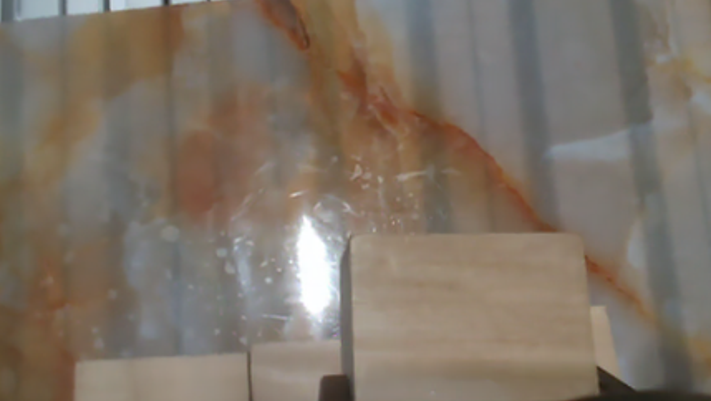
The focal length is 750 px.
So how far away from us is the spot at pixel (x=481, y=395) in this picture?
A) 271 millimeters
B) 489 millimeters
C) 150 millimeters
Answer:
C) 150 millimeters
More than 100 millimeters between the camera and the spot at pixel (x=73, y=285)?
A) Yes
B) No
Answer:
A) Yes
Camera-to-spot at pixel (x=203, y=259) range?
A) 575 millimeters
B) 315 millimeters
C) 173 millimeters
D) 1050 millimeters
Answer:
B) 315 millimeters
Could you estimate how far the spot at pixel (x=478, y=224) is from the camera?
A) 158 millimeters
B) 78 millimeters
C) 321 millimeters
D) 38 millimeters
Answer:
C) 321 millimeters
what depth is the spot at pixel (x=670, y=362) at
A) 185 millimeters
B) 312 millimeters
Answer:
B) 312 millimeters
Estimate the camera's range to the spot at pixel (x=196, y=77).
A) 555 millimeters
B) 331 millimeters
C) 931 millimeters
D) 197 millimeters
Answer:
B) 331 millimeters
